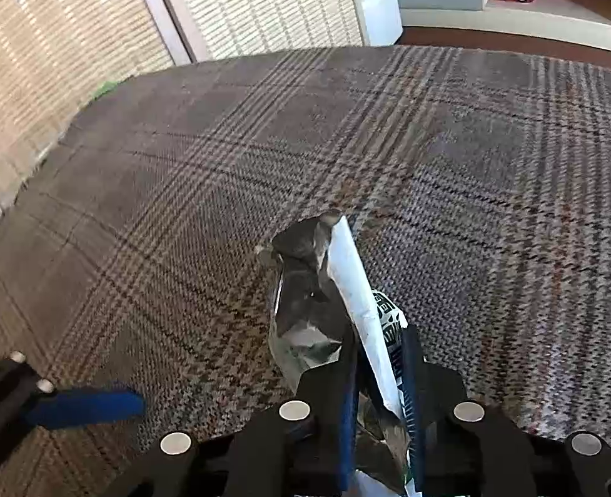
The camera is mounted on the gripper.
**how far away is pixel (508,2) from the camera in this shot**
About 97.5 centimetres.

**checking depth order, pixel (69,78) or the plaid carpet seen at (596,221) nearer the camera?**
The plaid carpet seen at (596,221).

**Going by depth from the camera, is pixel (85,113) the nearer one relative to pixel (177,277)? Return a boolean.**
False

